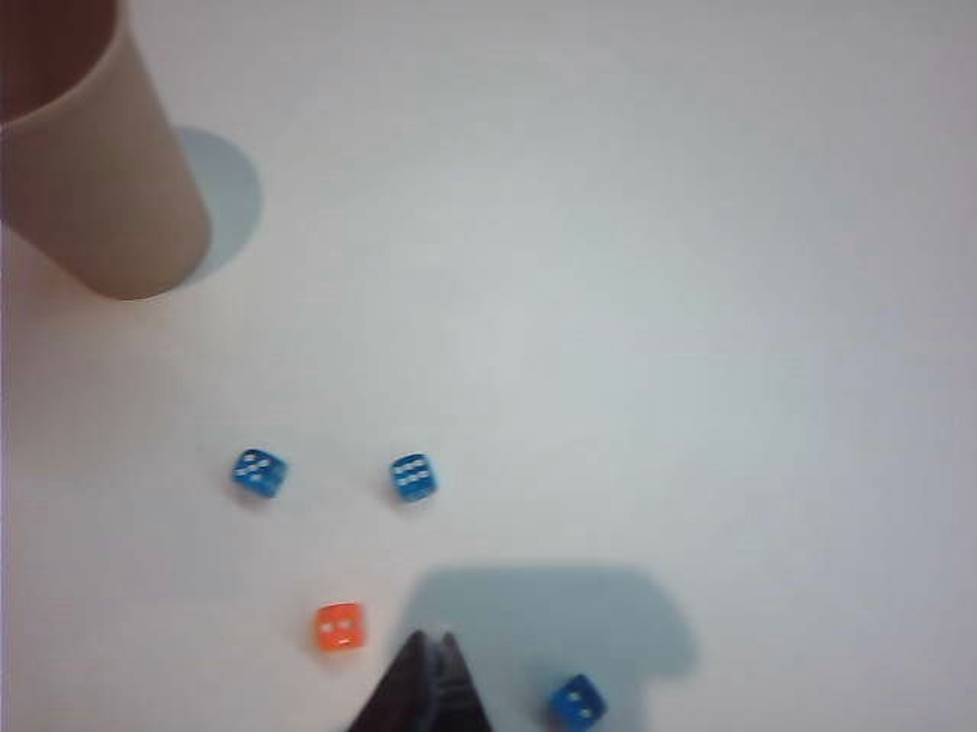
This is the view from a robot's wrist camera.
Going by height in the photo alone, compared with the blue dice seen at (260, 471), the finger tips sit lower.
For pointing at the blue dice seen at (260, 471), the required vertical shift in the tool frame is down.
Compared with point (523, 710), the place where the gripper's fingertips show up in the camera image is higher.
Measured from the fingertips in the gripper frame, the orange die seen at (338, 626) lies 3.7 cm left, 8.3 cm down and 6.5 cm forward.
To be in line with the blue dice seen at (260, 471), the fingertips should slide 6.6 cm left.
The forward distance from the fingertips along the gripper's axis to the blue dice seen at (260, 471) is 10.2 cm.
